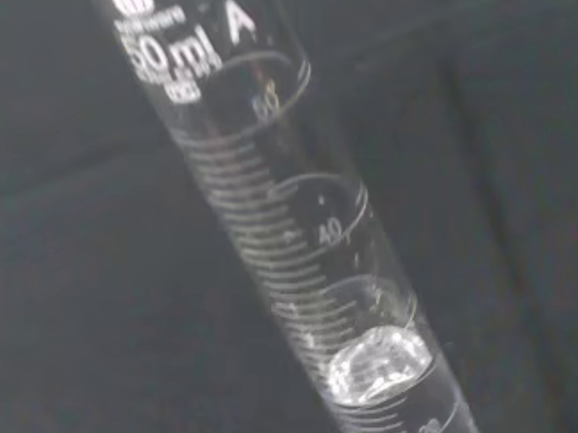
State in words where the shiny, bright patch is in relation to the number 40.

The shiny patch is below the number 40, further down inside the clear vessel.

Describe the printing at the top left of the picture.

It is white lettering that includes a large letter A and a volume marking in ml.

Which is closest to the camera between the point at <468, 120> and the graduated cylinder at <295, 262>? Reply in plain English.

The graduated cylinder at <295, 262> is nearer.

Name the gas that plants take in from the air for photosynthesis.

Carbon dioxide

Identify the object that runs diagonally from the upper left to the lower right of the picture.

It is a clear graduated cylinder.

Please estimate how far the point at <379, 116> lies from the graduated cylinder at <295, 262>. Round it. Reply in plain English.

Best guess: 27 cm.

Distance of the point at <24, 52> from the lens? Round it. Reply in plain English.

The depth is 65 cm.

